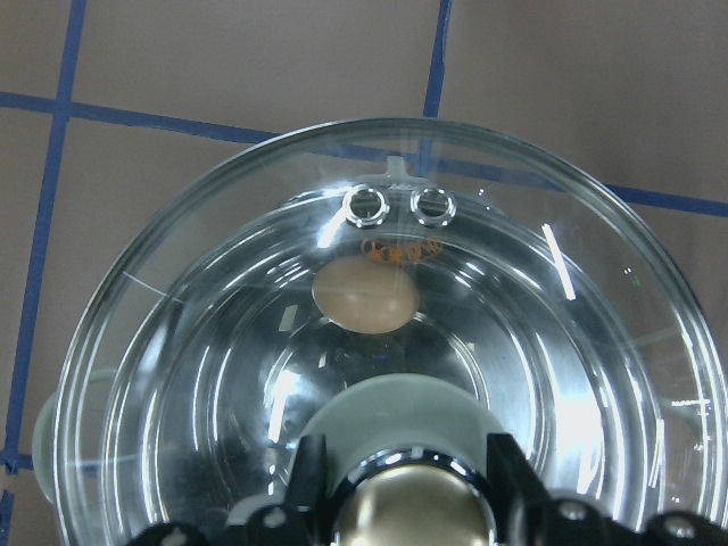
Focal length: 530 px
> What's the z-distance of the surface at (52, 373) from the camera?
13.5 inches.
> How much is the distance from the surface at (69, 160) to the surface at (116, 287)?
7.8 inches.
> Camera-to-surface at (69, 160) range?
13.5 inches.
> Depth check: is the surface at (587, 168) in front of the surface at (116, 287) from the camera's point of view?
No.
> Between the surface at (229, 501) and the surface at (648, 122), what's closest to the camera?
The surface at (229, 501).
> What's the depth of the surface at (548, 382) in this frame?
10.4 inches.
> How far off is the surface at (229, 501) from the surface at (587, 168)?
11.6 inches.
